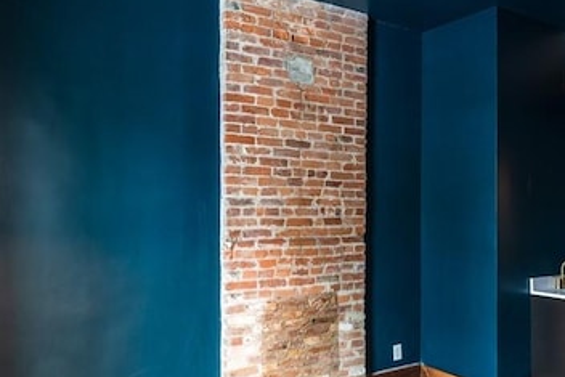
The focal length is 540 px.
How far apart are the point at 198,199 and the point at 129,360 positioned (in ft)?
3.52

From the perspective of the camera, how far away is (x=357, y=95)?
13.7 feet

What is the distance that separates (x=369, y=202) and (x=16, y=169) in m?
2.44

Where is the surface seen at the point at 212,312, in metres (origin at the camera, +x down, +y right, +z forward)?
(0.82, -0.45, 3.65)

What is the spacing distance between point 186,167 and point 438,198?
2038 mm

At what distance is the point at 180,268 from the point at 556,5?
323cm

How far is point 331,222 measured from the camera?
13.2 ft

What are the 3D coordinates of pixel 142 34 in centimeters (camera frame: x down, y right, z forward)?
(-94, -84, 357)

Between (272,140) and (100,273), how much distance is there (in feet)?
4.53

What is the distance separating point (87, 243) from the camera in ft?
10.9

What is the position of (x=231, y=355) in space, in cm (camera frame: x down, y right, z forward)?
(110, -32, 358)

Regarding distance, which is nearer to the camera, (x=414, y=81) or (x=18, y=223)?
(x=18, y=223)

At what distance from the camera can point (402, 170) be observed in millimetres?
4492

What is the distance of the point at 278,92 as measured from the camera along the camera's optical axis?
3.86 m

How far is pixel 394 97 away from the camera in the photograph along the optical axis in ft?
14.8

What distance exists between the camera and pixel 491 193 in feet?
12.6

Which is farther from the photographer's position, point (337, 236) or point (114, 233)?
point (337, 236)

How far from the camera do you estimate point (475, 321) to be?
155 inches

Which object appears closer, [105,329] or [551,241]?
[105,329]

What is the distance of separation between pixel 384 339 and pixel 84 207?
8.06ft

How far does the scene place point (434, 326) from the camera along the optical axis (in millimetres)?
4322
